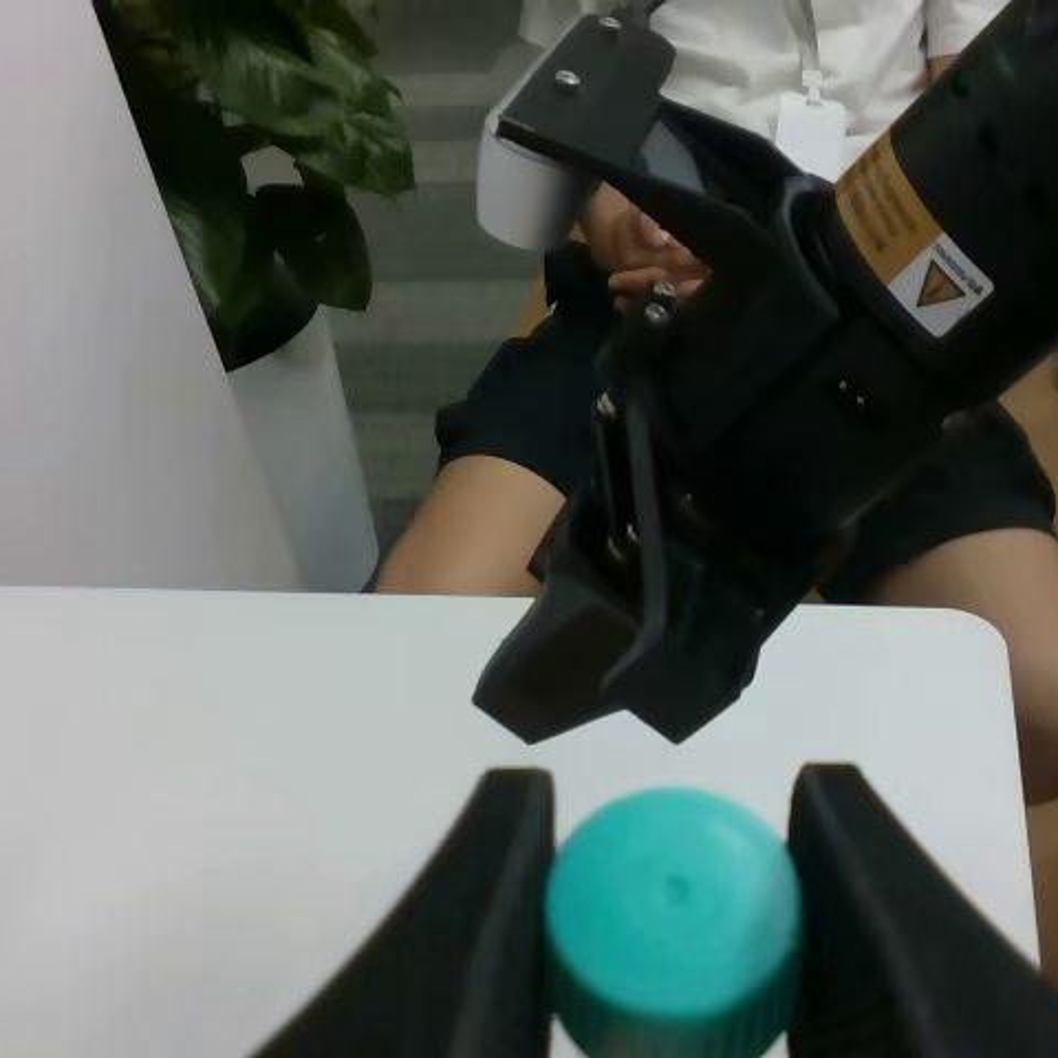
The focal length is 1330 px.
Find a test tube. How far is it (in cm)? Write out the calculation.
Position in the image: (673, 929)
Edge pixels: (545, 922), (799, 922)
Size in pixels = 799 - 545 = 254 px
Actual size ≈ 2.0 cm
Distance from the camera = focal length · actual size / size in pixels = 1330 · 2.0 / 254 = 10.5 cm
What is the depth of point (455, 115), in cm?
323.7
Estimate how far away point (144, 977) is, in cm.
51.3
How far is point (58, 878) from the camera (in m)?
0.560
